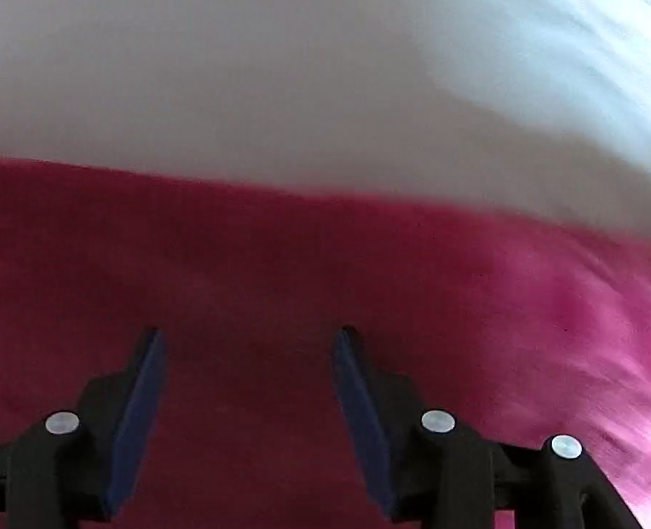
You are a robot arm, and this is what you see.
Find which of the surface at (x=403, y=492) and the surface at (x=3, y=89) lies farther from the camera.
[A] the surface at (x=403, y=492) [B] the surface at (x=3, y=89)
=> B
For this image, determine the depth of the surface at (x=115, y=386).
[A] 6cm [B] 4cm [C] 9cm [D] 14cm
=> C
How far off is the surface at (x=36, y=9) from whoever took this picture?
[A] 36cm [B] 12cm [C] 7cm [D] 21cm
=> D
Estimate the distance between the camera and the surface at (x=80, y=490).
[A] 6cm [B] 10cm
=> A
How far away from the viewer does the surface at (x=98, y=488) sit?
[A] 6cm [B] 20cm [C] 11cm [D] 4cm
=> A
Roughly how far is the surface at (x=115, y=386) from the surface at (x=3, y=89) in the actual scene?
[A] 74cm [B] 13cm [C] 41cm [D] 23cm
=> D
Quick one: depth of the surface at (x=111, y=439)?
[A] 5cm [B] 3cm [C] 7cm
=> C
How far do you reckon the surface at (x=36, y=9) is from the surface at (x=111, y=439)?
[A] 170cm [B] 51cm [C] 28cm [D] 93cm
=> C
